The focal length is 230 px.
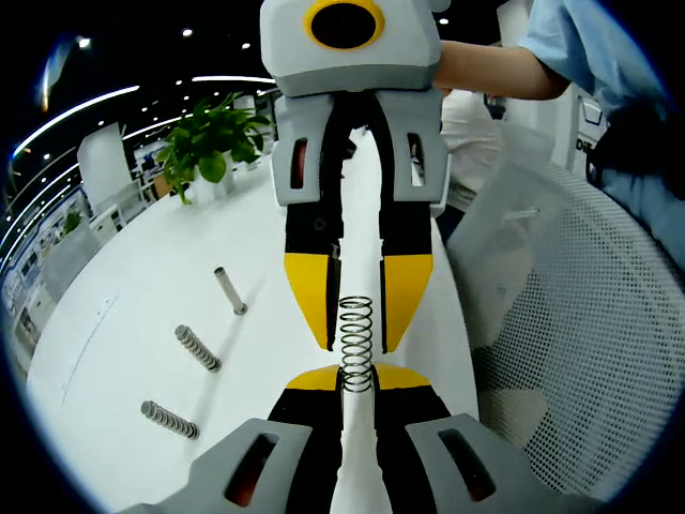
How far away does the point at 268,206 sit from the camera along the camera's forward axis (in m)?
0.465

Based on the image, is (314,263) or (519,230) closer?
(314,263)

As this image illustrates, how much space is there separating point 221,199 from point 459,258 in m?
0.621

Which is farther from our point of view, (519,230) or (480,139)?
(480,139)

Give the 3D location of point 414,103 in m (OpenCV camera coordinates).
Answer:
(0.030, -0.075, 0.087)

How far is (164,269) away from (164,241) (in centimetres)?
15.2

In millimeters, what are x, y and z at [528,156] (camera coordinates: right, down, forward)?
(195, -115, 176)

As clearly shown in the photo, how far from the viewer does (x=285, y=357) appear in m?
0.185

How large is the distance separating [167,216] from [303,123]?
2.456ft

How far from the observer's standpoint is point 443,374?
0.519 feet

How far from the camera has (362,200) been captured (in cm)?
43.3

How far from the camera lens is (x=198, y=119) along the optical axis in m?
0.393

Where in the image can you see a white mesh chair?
(578, 321)

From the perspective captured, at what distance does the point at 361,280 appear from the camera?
0.258 metres

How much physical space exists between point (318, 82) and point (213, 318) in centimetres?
25.3

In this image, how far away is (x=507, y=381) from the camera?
0.155 metres

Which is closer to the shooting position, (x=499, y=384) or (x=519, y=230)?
(x=499, y=384)

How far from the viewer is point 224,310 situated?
23.4 centimetres
